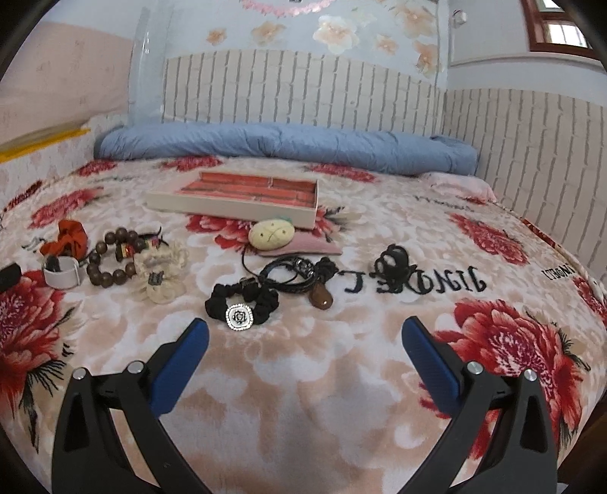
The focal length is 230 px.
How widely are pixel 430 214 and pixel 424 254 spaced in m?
0.26

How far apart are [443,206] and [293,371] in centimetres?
70.9

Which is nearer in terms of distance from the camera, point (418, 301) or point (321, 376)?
point (321, 376)

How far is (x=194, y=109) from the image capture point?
1.13 m

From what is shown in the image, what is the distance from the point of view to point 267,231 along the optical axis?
0.957 ft

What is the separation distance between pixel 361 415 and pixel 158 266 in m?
0.24

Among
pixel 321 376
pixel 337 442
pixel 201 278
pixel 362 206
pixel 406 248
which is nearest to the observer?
pixel 337 442

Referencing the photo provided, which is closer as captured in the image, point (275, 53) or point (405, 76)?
point (275, 53)

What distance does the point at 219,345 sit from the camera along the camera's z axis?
16.5cm

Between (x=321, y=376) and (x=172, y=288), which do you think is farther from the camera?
(x=172, y=288)

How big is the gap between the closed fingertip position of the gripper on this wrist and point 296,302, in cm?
10.6

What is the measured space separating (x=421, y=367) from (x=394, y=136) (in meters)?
1.14

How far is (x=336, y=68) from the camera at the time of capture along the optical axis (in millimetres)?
1073

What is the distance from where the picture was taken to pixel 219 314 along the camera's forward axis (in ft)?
0.62

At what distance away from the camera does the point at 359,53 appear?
101.5cm

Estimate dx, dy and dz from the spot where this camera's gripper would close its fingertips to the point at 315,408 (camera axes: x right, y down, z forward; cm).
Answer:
(0.6, 7.0, 0.1)

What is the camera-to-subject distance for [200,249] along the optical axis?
298 millimetres

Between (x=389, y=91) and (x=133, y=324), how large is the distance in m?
1.59

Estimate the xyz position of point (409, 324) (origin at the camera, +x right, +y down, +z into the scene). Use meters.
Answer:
(0.051, 0.037, 0.102)

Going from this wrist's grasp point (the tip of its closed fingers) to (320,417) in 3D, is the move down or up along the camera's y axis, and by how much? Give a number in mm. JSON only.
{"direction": "down", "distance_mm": 73}

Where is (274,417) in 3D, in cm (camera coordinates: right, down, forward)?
(-1.9, 10.6, 12.0)

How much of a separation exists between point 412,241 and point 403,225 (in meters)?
0.07

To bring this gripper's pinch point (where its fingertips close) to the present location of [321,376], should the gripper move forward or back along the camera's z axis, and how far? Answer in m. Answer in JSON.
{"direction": "forward", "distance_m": 0.026}

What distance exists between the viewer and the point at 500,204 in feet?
2.66

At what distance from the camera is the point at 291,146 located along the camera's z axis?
0.91m

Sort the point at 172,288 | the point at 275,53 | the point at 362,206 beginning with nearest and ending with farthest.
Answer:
the point at 172,288
the point at 362,206
the point at 275,53

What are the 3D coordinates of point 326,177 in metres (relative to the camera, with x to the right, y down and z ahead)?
(0.069, -0.224, 0.701)
